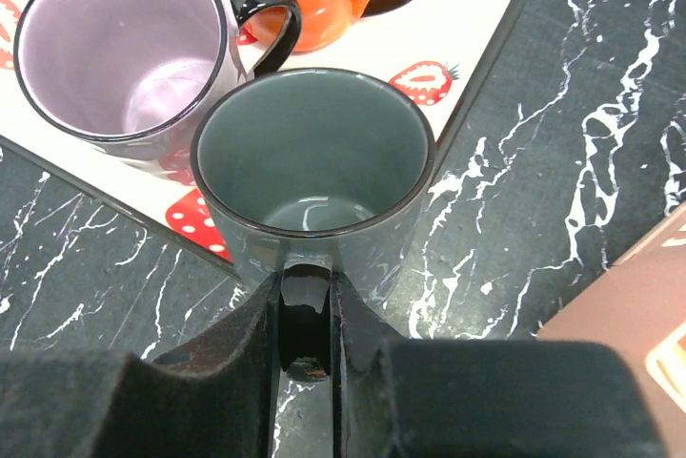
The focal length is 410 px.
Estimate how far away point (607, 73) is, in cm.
25.7
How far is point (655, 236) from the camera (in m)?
0.24
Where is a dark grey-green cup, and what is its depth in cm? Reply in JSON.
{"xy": [313, 145], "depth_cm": 18.5}
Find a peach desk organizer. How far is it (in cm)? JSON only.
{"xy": [654, 309], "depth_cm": 17.2}
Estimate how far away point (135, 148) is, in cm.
17.0
